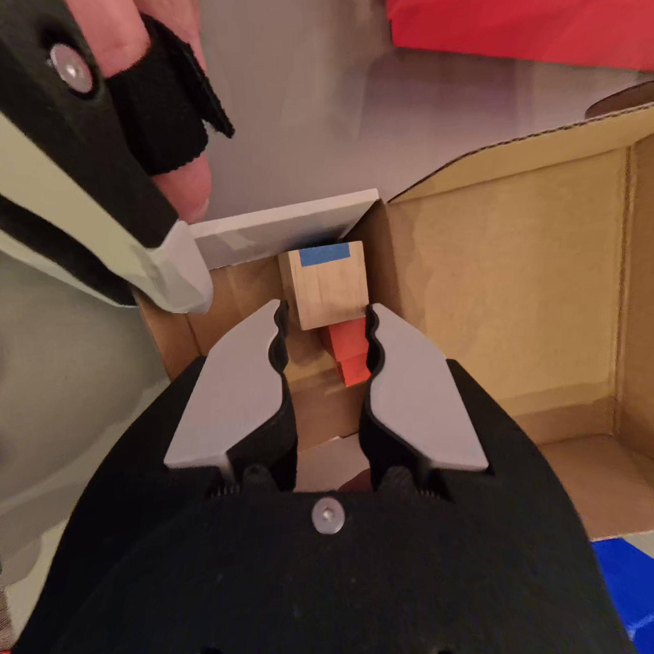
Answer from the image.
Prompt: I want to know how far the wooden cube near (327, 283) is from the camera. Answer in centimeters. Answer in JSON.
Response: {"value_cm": 13.5}

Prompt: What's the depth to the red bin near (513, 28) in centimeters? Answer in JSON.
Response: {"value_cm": 15.0}

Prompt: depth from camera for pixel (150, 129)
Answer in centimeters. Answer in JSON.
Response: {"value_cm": 6.6}

